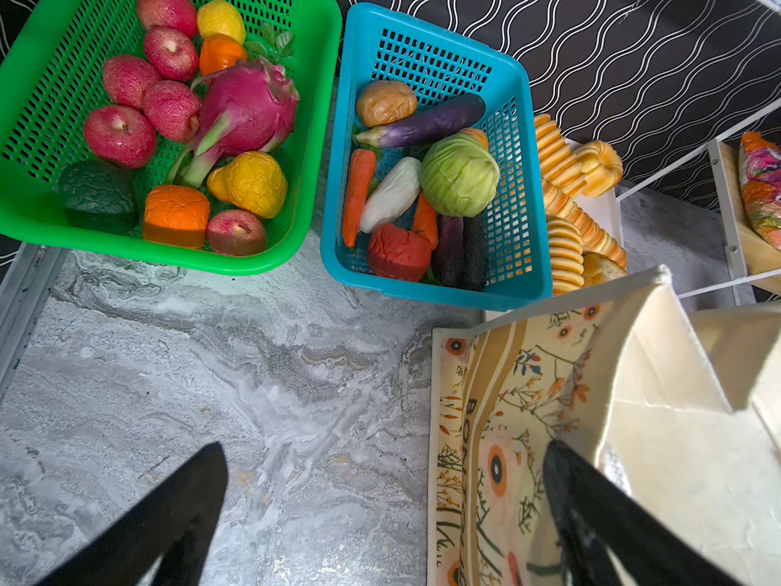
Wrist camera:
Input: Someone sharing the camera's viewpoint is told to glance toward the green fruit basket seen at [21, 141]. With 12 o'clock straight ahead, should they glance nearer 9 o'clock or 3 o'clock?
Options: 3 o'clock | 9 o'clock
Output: 9 o'clock
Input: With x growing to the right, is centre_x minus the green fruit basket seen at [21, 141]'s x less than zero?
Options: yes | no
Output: no
